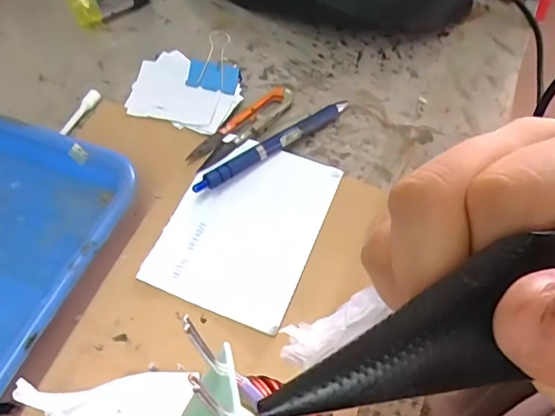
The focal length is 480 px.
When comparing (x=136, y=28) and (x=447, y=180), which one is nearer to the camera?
(x=447, y=180)

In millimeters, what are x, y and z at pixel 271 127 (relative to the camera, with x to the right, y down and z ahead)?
(-5, -64, 377)

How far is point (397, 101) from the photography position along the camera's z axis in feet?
1.282

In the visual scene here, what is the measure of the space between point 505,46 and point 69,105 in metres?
0.382

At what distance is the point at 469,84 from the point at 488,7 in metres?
0.097

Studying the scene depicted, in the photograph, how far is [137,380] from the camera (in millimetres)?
267

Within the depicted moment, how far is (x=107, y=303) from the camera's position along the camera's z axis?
11.57 inches

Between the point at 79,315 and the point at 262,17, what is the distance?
298 millimetres

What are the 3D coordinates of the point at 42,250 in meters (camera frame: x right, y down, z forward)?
(-0.151, 0.027, 0.305)

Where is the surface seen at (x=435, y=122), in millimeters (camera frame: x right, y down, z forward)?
(126, -69, 381)

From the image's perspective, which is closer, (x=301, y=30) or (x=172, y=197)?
(x=172, y=197)

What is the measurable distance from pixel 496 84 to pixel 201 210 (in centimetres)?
27.0

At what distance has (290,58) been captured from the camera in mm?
412

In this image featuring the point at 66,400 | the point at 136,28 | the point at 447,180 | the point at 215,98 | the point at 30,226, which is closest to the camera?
the point at 447,180

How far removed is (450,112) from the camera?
38.5 centimetres

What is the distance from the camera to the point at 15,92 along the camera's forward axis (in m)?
0.390

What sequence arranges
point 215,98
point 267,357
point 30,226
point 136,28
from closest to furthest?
point 267,357
point 30,226
point 215,98
point 136,28

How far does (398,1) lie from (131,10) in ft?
0.845

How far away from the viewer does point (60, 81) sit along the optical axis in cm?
39.5

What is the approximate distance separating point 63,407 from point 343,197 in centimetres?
21.7

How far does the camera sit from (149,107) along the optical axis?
0.369 metres

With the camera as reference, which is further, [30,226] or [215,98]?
[215,98]

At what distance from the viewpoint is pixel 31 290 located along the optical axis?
0.959ft
